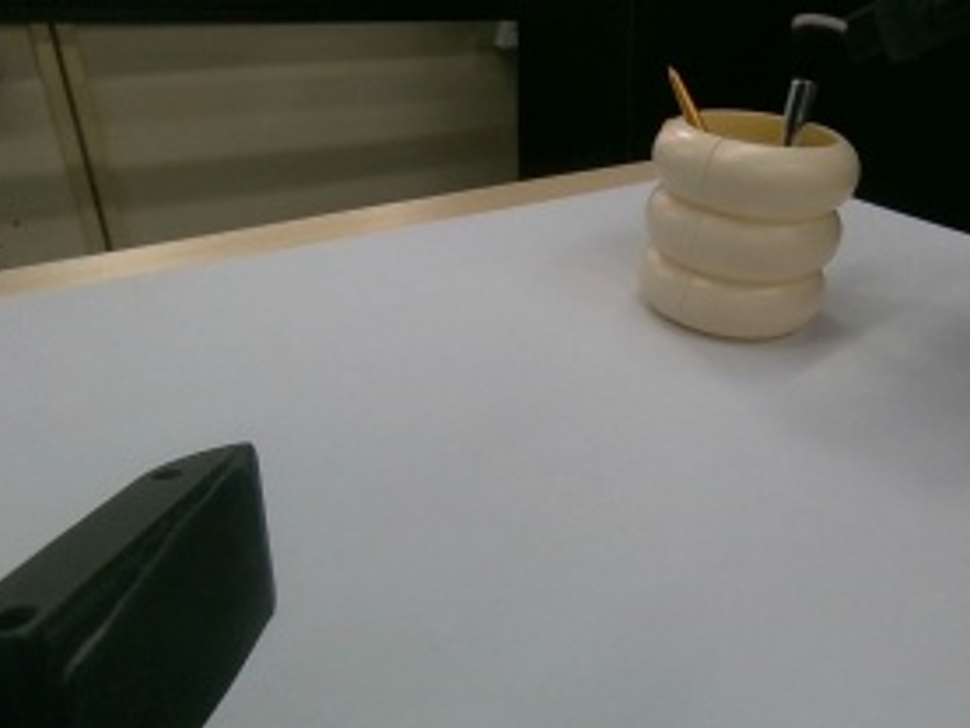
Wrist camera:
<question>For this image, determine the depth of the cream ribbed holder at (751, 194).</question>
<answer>13.9 in</answer>
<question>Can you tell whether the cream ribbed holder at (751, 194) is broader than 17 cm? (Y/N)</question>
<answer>N</answer>
